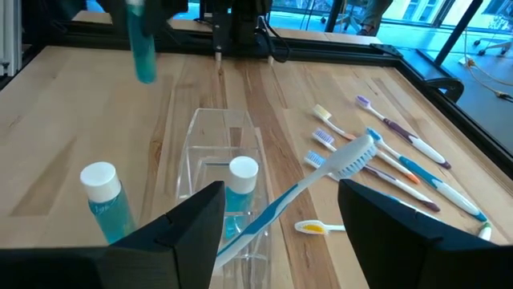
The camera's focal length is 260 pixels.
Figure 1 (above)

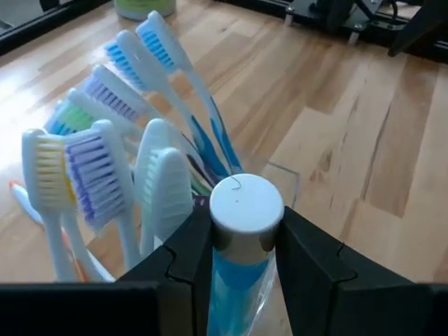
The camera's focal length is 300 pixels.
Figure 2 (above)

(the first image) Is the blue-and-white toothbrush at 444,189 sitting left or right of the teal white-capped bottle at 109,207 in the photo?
right
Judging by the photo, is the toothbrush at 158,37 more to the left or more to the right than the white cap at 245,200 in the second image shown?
left
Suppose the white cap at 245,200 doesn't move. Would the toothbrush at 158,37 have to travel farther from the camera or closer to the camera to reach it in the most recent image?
closer
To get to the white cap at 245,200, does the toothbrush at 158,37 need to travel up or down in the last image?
down
